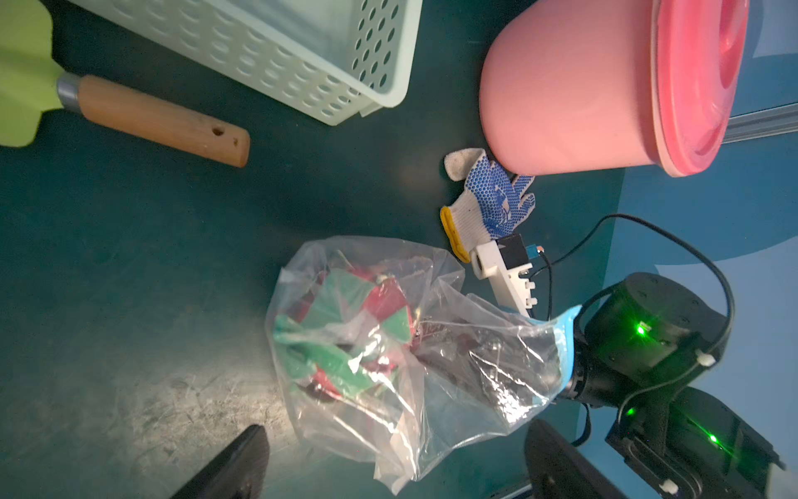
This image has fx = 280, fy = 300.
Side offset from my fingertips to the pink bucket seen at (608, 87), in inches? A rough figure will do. right: 7 inches
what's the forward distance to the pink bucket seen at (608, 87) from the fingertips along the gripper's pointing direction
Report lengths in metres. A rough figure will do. approx. 0.19 metres
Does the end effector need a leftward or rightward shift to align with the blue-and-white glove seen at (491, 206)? right
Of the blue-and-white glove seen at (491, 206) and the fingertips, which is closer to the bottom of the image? the fingertips
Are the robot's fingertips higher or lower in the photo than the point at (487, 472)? higher
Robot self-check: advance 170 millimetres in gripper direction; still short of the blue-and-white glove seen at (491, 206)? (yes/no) yes
